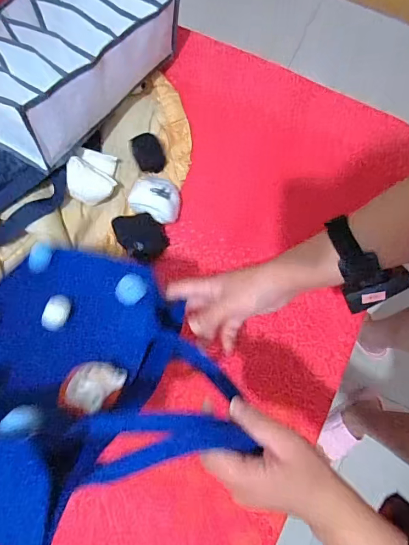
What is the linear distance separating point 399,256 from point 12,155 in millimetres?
570

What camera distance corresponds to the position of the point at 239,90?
749mm

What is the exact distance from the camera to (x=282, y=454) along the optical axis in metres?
0.304

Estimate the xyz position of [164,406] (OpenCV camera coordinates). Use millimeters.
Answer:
(-62, 210, 626)

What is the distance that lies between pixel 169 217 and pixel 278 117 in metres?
0.291

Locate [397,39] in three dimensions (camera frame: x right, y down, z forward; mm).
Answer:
(836, -1008, 1729)

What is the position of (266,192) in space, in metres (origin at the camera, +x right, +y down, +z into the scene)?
(0.111, -0.144, 0.716)

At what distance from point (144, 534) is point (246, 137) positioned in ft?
2.210

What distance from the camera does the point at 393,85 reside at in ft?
5.917

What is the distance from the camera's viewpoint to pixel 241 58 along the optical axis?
752mm

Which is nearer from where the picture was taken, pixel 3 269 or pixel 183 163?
pixel 3 269

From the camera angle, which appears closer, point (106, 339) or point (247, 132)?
point (106, 339)

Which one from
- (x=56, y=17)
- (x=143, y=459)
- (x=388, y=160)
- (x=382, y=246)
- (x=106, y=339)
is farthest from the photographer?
(x=388, y=160)

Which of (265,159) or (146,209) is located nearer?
(146,209)

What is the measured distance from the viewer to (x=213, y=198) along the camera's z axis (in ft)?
2.338

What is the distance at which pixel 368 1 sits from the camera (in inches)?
53.51

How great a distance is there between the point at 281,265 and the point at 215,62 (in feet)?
1.691

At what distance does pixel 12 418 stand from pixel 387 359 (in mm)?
944

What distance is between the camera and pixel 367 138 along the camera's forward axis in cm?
72.7

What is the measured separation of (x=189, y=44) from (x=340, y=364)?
65.0cm

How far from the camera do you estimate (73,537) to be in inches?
22.82

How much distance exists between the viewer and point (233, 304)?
432 mm

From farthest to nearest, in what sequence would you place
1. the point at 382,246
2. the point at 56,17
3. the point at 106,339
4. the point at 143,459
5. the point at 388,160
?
1. the point at 388,160
2. the point at 56,17
3. the point at 106,339
4. the point at 382,246
5. the point at 143,459
